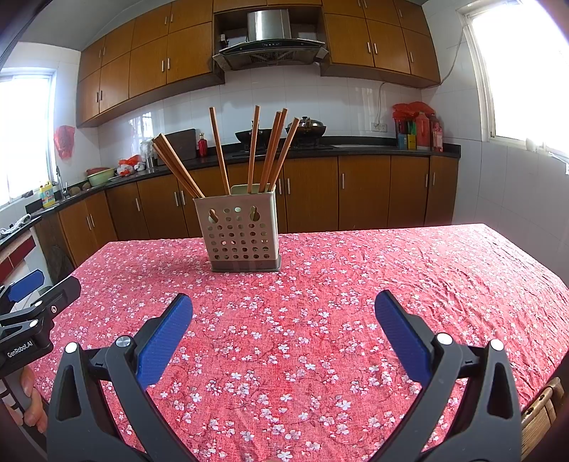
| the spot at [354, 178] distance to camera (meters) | 1.44 |
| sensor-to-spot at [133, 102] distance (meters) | 1.41 |
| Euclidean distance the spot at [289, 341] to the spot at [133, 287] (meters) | 0.31 |
